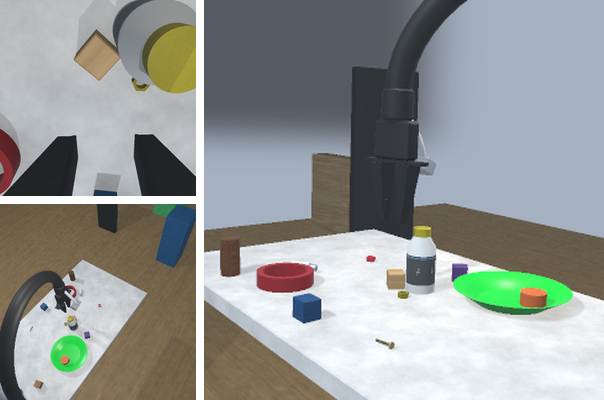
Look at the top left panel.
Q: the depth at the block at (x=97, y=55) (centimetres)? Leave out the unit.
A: 16.8
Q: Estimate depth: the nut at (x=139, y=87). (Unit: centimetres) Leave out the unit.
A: 20.4
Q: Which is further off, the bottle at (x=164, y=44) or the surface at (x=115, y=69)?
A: surface at (x=115, y=69)
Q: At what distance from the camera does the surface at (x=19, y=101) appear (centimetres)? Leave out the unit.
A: 21.9
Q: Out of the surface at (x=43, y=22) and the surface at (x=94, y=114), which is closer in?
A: surface at (x=43, y=22)
